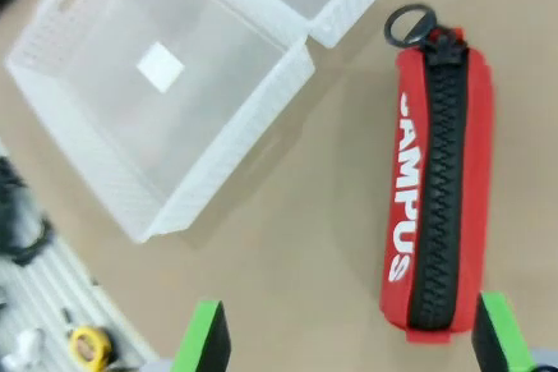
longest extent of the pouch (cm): 22
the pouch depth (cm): 27
